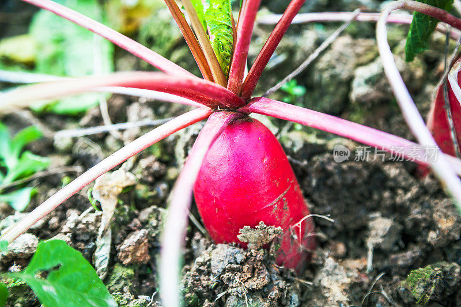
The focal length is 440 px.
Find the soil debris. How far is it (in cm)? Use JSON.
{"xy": [259, 235], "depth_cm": 24.4}
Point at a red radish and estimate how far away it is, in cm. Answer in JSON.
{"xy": [253, 190], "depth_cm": 23.6}
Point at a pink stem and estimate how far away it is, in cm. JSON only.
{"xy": [184, 206], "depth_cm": 18.0}
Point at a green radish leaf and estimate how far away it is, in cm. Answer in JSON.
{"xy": [64, 277], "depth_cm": 22.0}
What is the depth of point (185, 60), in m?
0.343
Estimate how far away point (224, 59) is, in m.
0.244
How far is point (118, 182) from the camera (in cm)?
27.2
